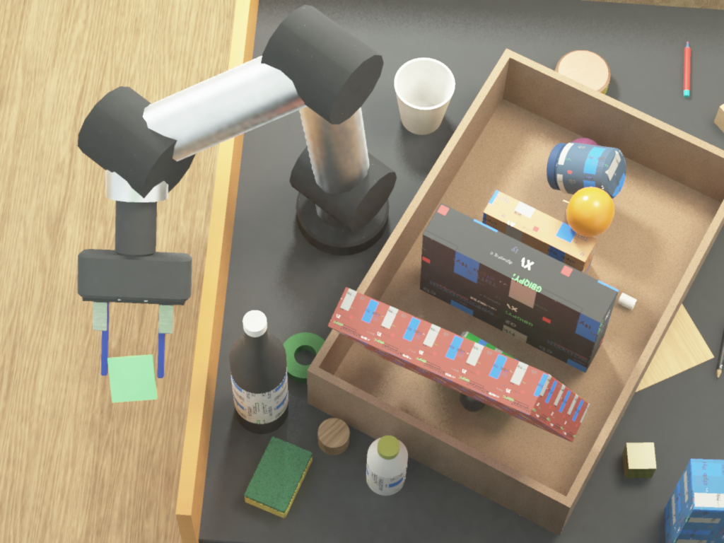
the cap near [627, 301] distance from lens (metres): 2.62
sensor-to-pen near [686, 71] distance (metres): 2.81
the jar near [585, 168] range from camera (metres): 2.60
